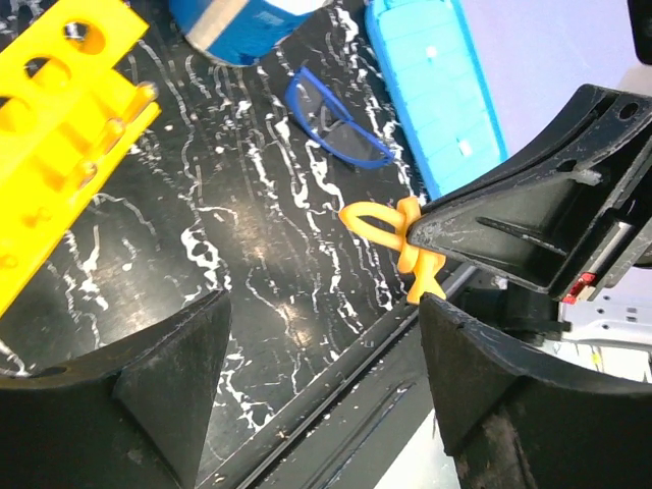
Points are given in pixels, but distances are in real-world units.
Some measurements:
Determine the distance from the spot at pixel column 554, row 449 to the spot at pixel column 439, row 219.
5.7 inches
How far does the camera sit from the spot at pixel column 270, row 48?
14.6 inches
depth of the spot at pixel column 472, row 47 relative to the spot at pixel column 554, row 449, how much more
23.7 inches
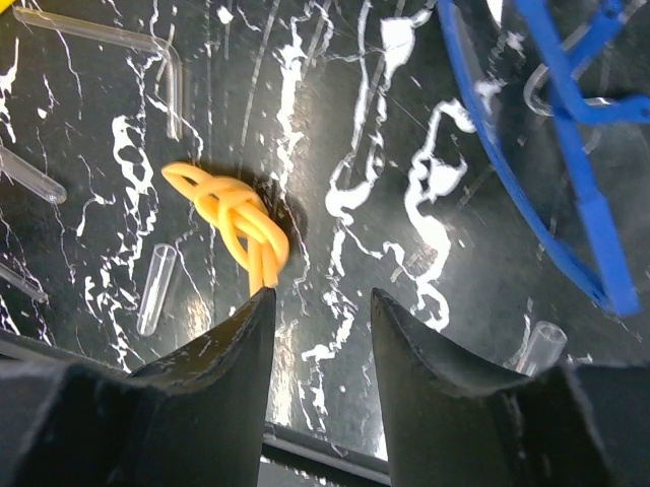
Determine the distance from the spot at pixel column 174, row 22 to the spot at pixel column 76, row 196.
5.2 inches
How far does the camera sit from the spot at pixel column 55, row 314?
12.3 inches
